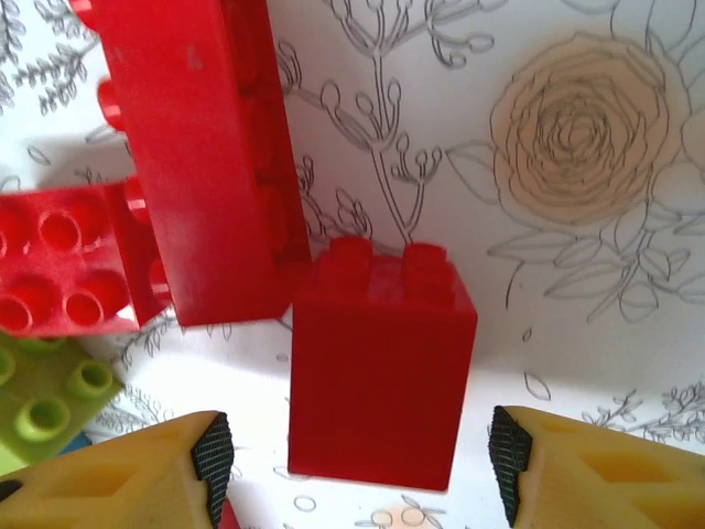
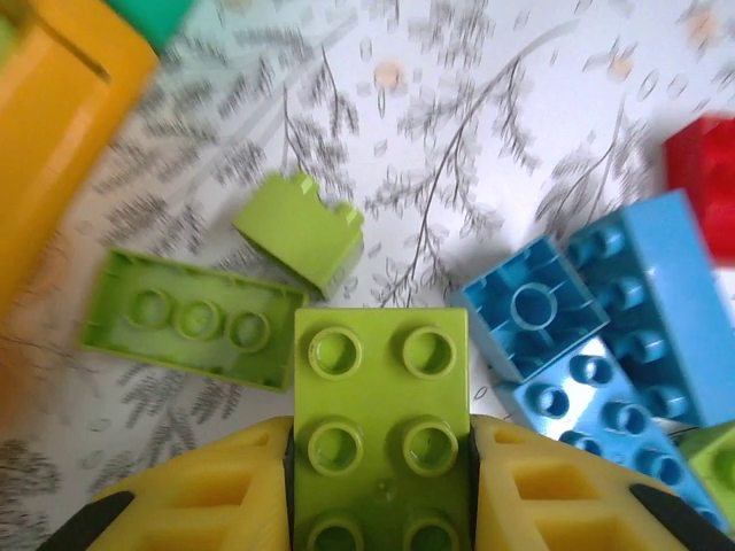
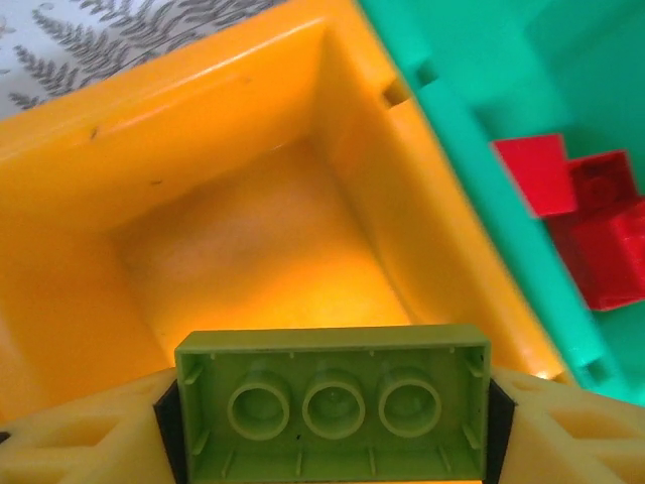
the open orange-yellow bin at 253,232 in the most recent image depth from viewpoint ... 6.7 inches
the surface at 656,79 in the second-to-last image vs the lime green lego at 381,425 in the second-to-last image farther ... the surface at 656,79 in the second-to-last image
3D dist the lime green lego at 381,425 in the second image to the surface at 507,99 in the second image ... 5.3 inches
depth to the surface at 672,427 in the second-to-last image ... 5.7 inches
